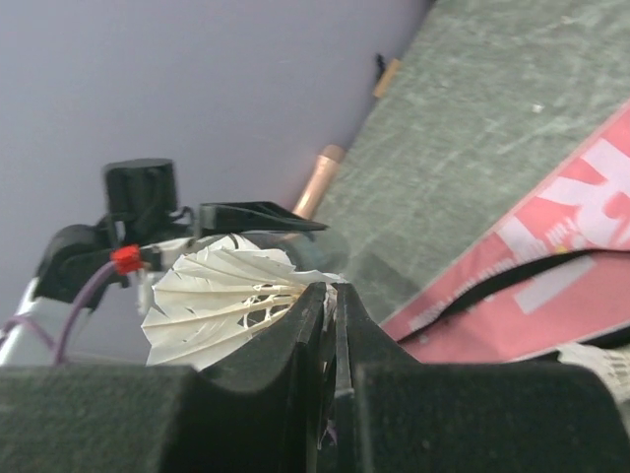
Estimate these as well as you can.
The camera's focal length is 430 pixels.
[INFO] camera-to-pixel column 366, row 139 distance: 76 cm
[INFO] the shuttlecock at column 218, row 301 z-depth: 21 cm
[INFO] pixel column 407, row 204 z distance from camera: 63 cm
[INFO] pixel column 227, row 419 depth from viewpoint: 4 cm
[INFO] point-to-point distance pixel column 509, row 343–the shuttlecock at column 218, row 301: 33 cm
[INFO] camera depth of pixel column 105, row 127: 66 cm
